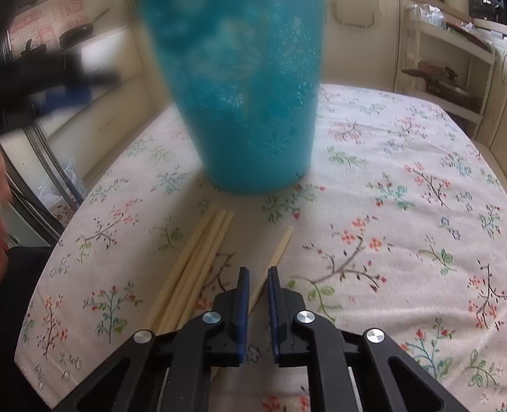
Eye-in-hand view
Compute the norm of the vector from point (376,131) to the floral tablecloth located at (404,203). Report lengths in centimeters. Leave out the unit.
11.5

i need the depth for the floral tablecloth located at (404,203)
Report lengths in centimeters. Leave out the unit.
15.0

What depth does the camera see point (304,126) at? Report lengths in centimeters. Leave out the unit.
14.6

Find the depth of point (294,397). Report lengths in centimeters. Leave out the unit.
7.7

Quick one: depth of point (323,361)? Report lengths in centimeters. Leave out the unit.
5.1

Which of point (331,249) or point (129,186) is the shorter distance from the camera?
point (331,249)

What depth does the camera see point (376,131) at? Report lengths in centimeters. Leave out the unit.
22.3

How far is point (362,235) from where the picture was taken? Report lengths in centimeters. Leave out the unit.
13.8

